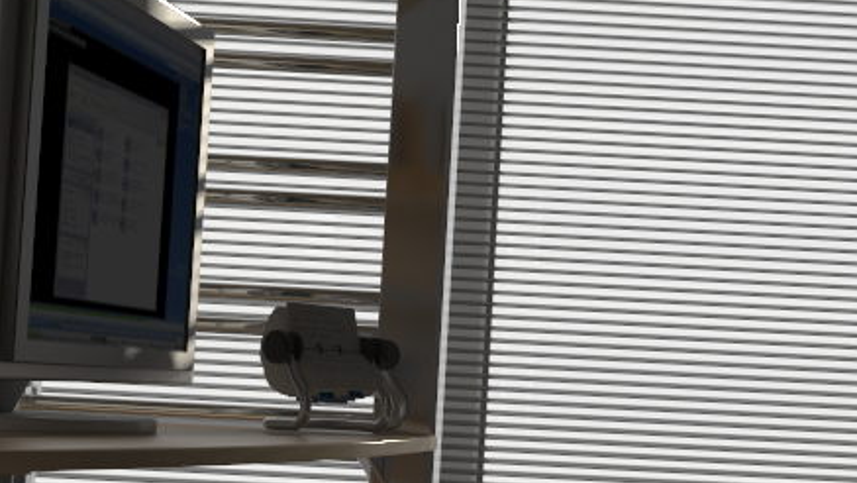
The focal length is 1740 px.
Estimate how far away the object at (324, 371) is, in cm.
187.4
